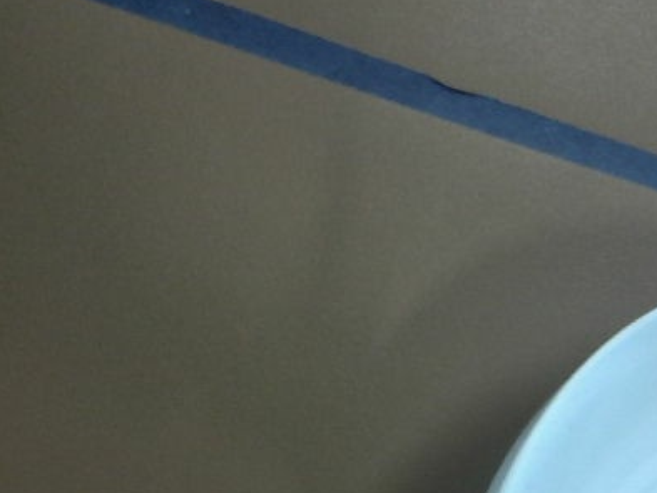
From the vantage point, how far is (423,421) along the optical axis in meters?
0.191

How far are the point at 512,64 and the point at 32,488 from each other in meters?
0.157

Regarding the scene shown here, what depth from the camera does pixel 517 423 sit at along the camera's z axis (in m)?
0.195

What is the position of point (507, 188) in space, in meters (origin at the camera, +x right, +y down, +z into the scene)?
(0.047, -0.015, 0.203)

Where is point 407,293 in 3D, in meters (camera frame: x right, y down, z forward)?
(0.020, 0.012, 0.195)

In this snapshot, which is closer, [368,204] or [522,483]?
[522,483]

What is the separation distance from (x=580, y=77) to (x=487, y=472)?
0.357ft

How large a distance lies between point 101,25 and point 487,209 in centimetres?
10.3

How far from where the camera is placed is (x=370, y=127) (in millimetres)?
199

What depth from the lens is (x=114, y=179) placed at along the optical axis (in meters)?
0.186

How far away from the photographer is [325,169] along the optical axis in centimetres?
19.5

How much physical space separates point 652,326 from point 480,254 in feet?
0.152

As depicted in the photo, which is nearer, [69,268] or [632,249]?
[69,268]

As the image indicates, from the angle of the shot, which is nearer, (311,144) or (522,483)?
(522,483)

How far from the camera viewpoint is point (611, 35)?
0.214 meters

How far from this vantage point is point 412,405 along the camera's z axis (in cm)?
19.1

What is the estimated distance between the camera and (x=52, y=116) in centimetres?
18.6

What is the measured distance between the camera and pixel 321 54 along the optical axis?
0.199 m

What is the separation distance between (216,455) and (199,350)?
0.025 meters

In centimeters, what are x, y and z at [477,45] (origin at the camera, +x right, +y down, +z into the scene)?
(3.9, -5.3, 20.7)

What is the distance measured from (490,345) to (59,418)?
10.4cm
